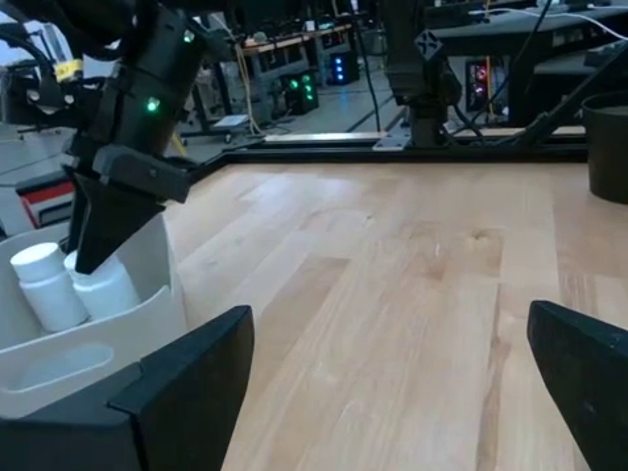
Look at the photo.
depth to the bottle at x=57, y=305	36.5 cm
the bottle at x=57, y=305 offset from gripper (L/R)	26.2 cm to the left
the white cap at x=38, y=261 lateral displacement from the gripper axis	26.7 cm to the left
forward gap from the fingertips along the gripper's axis to the white cap at x=38, y=261	22.5 cm
